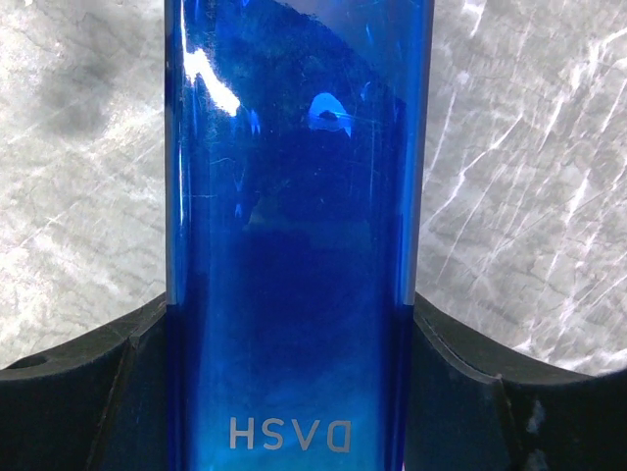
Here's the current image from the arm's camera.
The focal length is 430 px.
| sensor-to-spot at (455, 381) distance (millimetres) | 77 |
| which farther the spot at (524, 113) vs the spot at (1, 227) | spot at (524, 113) |
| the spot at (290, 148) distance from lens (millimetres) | 91 |
